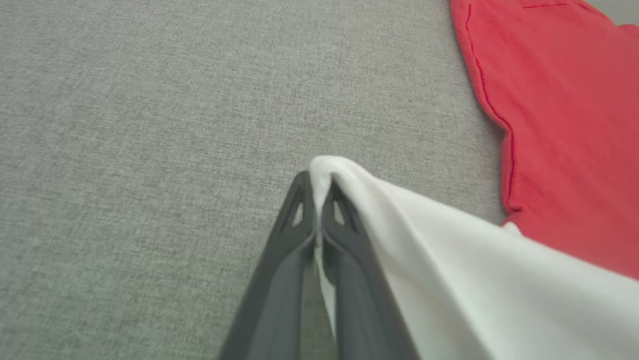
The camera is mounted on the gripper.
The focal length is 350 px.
The spot at pixel x=356, y=312 has a depth from the camera of 6.5 centimeters.
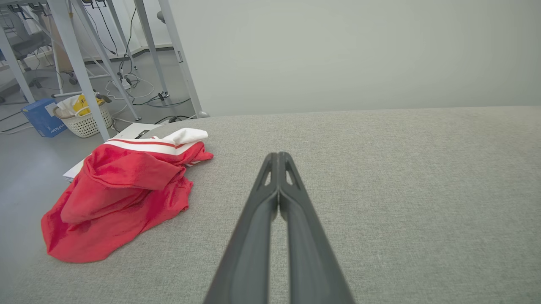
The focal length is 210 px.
The spot at pixel x=394, y=263 has a depth from the camera of 19.7 centimeters.
